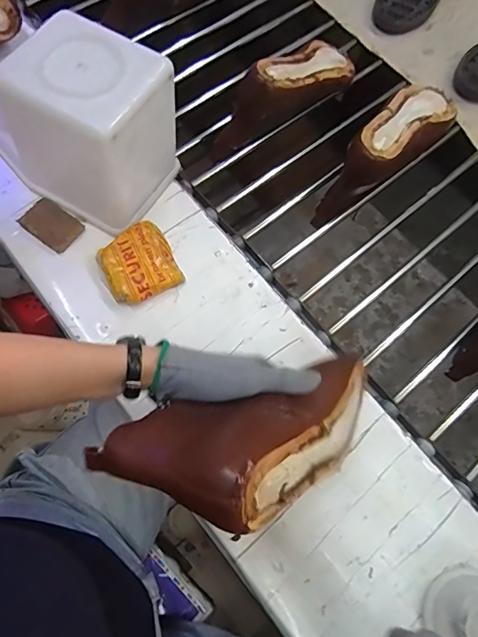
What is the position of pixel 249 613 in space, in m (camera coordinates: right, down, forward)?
(0.023, 0.671, 1.006)

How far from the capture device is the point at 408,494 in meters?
0.492

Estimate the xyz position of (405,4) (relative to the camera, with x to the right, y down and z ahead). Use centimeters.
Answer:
(28.9, -55.2, 87.1)

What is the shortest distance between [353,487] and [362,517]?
30 millimetres

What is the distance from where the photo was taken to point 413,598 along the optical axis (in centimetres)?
44.9

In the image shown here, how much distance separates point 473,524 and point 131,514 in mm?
381

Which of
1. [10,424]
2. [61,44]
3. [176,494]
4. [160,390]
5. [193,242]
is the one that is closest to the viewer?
[176,494]

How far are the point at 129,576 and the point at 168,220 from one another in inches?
16.24

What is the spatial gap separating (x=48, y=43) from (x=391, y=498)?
59.8 cm

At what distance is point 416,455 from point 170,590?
0.376 metres

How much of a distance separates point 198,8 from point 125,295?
2.031 feet

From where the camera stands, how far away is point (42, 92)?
1.500ft

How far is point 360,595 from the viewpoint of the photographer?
1.462 ft

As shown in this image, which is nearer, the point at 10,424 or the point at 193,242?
the point at 193,242

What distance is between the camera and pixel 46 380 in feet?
1.151

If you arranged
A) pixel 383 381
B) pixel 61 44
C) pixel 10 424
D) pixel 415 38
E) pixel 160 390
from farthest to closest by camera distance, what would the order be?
pixel 10 424 → pixel 415 38 → pixel 383 381 → pixel 61 44 → pixel 160 390

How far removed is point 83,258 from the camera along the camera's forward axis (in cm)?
55.2

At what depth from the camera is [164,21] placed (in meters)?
0.813

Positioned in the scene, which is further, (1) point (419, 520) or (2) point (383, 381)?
(2) point (383, 381)

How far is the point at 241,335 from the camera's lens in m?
0.545

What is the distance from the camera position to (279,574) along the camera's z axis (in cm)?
44.5

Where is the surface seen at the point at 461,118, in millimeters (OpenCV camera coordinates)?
(358, -324, 803)

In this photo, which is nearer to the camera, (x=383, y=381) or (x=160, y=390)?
(x=160, y=390)
